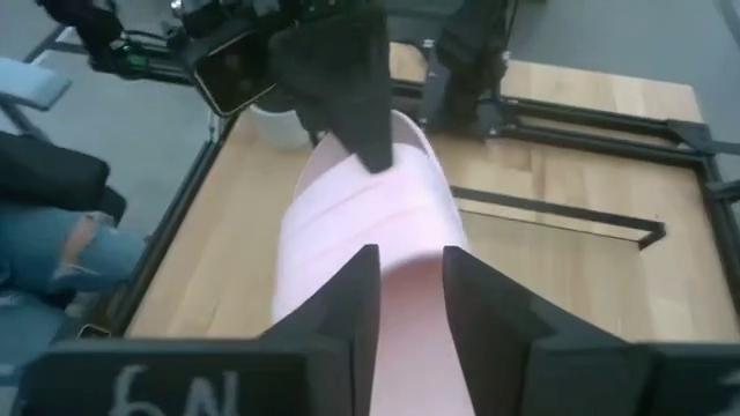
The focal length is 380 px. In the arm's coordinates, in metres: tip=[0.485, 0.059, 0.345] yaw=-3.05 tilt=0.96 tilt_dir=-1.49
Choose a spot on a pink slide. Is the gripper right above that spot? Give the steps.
Pink slide: pixel (355, 208)
Spot straight below the gripper: (373, 410)
Error right in the picture: about -0.016 m
Error up in the picture: about 0.049 m
Picture right, in the arm's axes = (cos(yaw), sin(yaw)) = (cos(-3.05), sin(-3.05)) = (-0.996, -0.091)
Picture up, in the arm's axes = (-sin(yaw), cos(yaw)) = (0.091, -0.996)
Move = error right * picture right + error up * picture up = -0.016 * (-0.996, -0.091) + 0.049 * (0.091, -0.996) = (0.020, -0.047) m
Goal = tip + move = (0.485, 0.059) + (0.020, -0.047) = (0.505, 0.012) m
Length of the move = sqrt(0.020^2 + (-0.047)^2) = 0.051 m
Lined up (within 0.02 m)? 0.051 >= 0.02, so no
